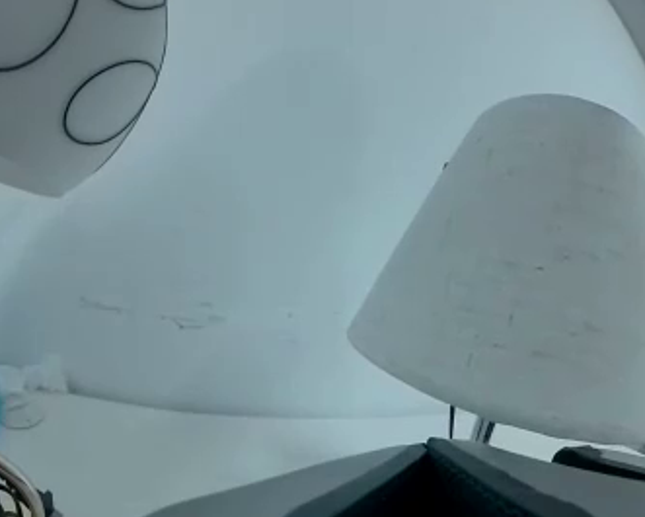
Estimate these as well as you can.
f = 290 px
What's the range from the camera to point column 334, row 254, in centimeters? 42.5 cm
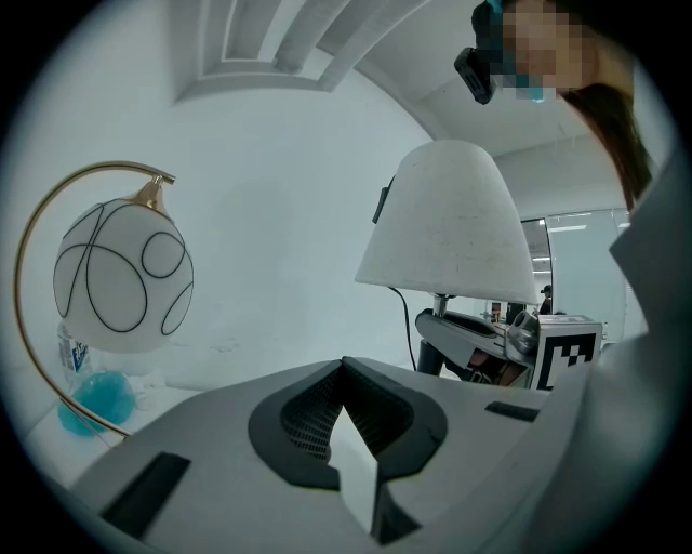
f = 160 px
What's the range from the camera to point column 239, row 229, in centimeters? 35.3 cm
